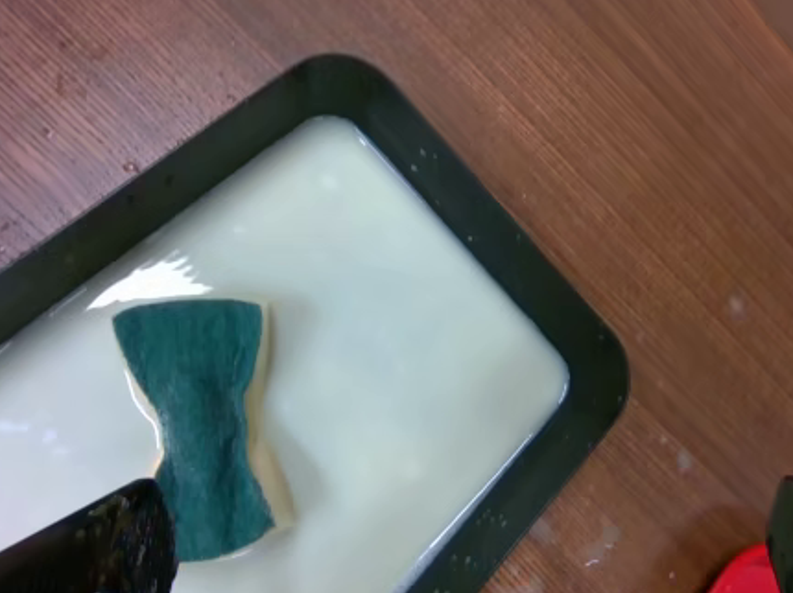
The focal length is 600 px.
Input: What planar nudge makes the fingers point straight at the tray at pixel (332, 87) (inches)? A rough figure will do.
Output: The offset is 2 inches to the left and 2 inches up.
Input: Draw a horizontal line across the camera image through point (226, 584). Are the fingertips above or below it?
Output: The fingertips appear above point (226, 584) in the camera image.
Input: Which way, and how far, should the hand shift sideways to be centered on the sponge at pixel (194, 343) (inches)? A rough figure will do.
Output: Just about 4 inches to the left.
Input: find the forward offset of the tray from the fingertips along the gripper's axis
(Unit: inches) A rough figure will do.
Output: About 7 inches, forward only.
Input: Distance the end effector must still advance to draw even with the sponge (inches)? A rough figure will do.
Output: That'd be 4 inches.
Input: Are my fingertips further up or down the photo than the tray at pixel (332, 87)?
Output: In the photo, the fingertips appear further down.
